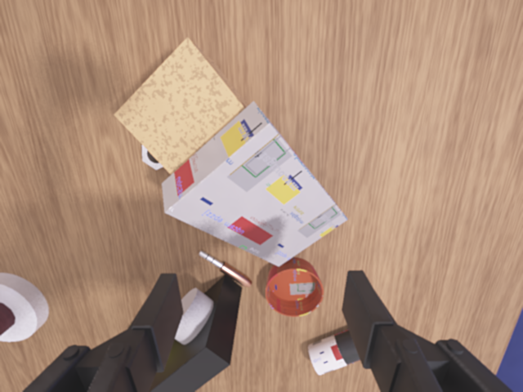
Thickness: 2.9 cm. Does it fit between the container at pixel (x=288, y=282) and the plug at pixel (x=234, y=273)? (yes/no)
no
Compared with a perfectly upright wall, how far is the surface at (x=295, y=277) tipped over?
90 degrees
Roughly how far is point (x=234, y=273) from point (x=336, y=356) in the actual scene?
15.3 cm
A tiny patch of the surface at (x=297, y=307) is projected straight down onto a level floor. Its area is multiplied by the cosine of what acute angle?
85 degrees
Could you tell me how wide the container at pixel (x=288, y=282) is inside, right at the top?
5.9 cm
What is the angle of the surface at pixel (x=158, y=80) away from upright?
90 degrees
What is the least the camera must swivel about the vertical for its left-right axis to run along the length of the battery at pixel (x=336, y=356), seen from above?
30 degrees
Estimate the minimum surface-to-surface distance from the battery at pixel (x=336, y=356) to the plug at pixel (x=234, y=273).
11.2 cm
